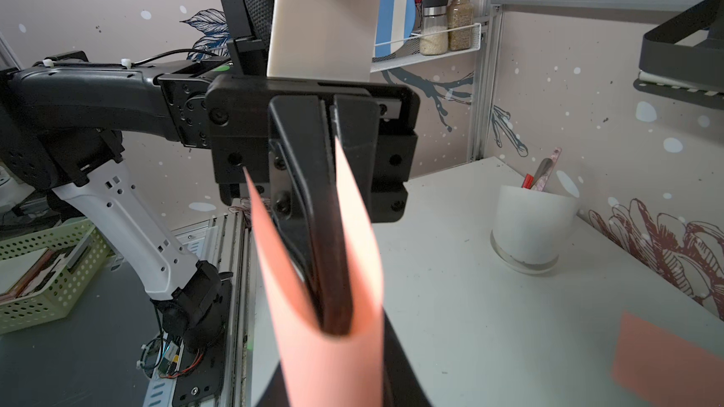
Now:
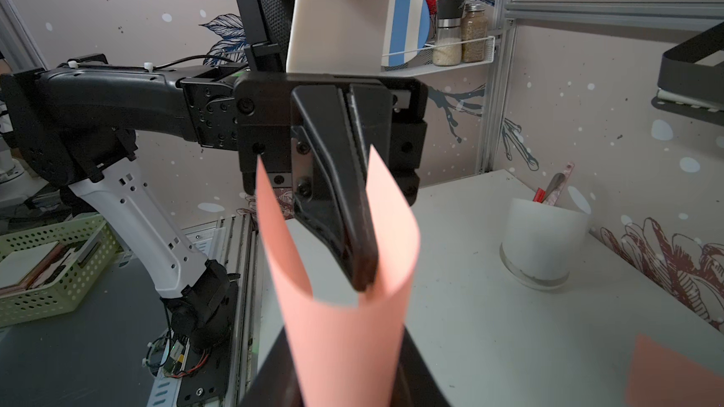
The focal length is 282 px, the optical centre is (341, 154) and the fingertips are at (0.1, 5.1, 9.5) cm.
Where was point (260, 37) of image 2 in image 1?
[244, 31]
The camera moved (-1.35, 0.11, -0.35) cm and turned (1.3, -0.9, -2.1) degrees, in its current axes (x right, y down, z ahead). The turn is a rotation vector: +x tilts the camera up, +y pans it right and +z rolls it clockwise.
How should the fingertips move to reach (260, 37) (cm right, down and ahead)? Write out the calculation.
Match in image 1: (244, 31)
Lens distortion: small
With the camera's turn undone = (244, 31) rotated by (-1.3, 0.9, 2.1) degrees = (254, 36)
Parallax in x = 254 - 260 = -6 px, too small to triangulate
Estimated depth ≈ 21.3 cm
Right of the camera ≈ -6.1 cm
Down from the camera ≈ -8.3 cm
Offset = (right, down, depth) - fingertips = (-6.1, -8.3, 21.3) - (0.1, 5.1, 9.5) = (-6.2, -13.4, 11.8) cm
Between the fingers? no
